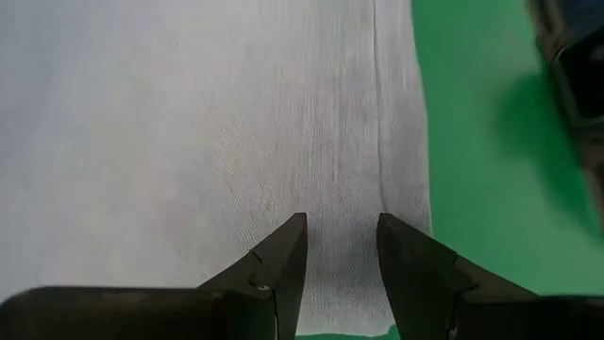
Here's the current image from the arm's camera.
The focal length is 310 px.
The actual distance between the point at [562, 191] and the point at [544, 111] is close to 4 cm.
The distance from the camera to the point at [276, 107] is 15 cm.
The range from the camera to the point at [242, 120] is 15 cm.
